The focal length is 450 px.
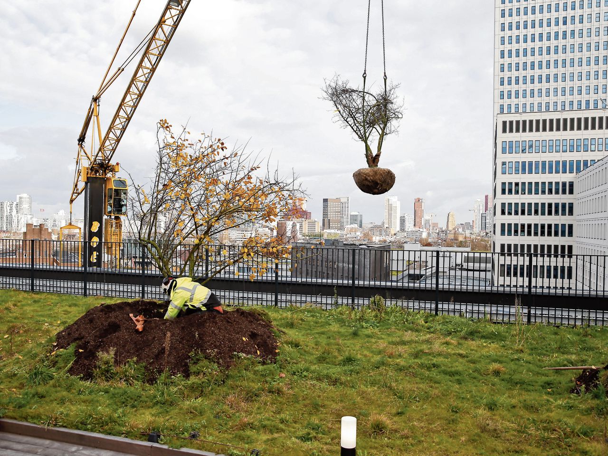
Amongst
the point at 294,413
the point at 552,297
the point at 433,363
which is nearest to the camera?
the point at 294,413

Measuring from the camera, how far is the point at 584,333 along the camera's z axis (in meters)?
9.67

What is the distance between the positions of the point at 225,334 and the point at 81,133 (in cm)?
4348

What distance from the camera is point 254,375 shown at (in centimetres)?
690

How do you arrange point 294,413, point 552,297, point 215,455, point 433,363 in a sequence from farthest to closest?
point 552,297 → point 433,363 → point 294,413 → point 215,455

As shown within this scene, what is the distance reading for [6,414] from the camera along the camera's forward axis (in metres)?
5.91

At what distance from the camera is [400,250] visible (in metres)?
12.3

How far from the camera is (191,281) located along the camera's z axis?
8352 millimetres

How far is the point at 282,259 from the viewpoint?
10.9 m

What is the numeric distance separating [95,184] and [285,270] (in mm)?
35376

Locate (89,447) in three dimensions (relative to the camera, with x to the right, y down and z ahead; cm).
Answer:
(-255, 261, 529)

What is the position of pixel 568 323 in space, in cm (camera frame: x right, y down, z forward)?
(628, 227, 1057)

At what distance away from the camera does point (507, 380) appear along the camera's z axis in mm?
6984

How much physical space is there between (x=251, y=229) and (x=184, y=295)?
2402 mm

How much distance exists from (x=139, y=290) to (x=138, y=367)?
8.25 meters

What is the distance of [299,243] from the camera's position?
16.3 m

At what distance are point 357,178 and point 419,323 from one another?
5.09m

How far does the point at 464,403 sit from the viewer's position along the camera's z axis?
6113mm

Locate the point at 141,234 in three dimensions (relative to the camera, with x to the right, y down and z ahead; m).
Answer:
(-3.69, 0.16, 10.10)

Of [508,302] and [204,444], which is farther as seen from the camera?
[508,302]

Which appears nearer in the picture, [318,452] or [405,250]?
[318,452]

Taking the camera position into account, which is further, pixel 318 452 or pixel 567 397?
pixel 567 397

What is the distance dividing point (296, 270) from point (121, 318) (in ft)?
20.6
